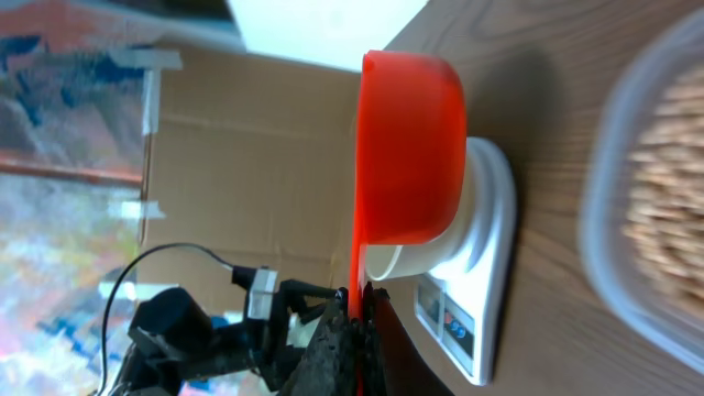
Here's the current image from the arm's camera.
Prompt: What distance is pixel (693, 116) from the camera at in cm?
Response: 12.7 cm

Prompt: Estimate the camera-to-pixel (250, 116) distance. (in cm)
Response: 107.7 cm

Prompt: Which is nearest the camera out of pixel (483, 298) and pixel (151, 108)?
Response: pixel (483, 298)

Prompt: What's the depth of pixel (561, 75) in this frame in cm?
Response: 27.2 cm

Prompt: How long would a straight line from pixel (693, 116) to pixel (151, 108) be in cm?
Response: 118.3 cm

